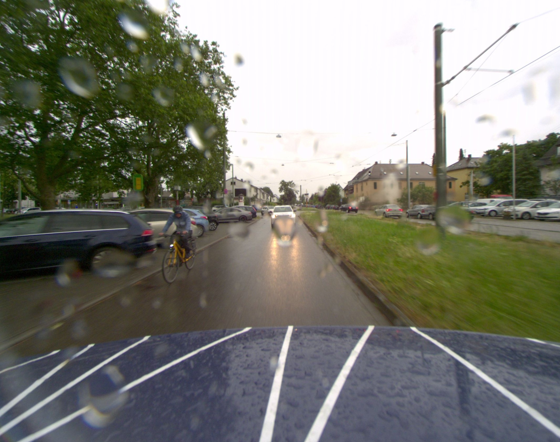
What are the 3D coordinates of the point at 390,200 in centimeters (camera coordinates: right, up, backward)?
(2460, 464, -5119)

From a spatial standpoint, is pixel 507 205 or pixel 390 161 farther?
pixel 390 161

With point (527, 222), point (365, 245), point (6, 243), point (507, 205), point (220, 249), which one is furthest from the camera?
point (507, 205)

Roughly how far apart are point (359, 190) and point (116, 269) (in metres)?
57.5

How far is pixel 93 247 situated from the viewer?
568cm

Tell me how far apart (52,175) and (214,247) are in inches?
534

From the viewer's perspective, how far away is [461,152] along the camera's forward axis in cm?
6957

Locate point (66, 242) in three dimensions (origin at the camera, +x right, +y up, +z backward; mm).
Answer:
(-4604, -442, -5480)

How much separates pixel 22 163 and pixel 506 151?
6095 cm

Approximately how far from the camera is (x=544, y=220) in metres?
17.5

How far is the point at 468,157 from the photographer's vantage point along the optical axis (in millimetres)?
57136

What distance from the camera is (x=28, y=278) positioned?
5.21 metres

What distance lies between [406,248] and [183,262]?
5.96 meters

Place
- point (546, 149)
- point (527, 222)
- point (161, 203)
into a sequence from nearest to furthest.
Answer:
point (527, 222), point (546, 149), point (161, 203)

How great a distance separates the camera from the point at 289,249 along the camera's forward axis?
900cm

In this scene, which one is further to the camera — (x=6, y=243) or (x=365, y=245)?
(x=365, y=245)

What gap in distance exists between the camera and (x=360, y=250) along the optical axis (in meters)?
6.75

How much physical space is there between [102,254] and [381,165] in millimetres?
58148

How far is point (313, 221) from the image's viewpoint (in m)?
18.1

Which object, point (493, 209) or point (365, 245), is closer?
point (365, 245)

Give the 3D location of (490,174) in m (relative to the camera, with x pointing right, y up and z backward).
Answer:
(35.39, 7.84, -37.71)

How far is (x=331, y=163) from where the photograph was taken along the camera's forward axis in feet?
84.9

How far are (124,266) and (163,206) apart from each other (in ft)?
199
